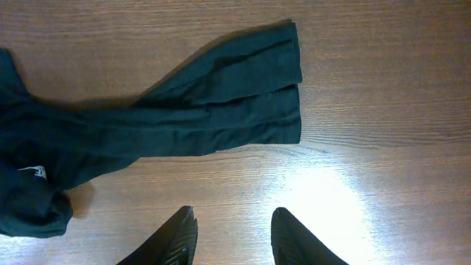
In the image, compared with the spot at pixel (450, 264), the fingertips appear higher.
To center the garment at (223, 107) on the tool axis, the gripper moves 1.5 cm left and 3.1 cm down.
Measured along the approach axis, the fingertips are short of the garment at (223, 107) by 22.9 cm.
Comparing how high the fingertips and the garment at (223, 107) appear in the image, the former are lower.
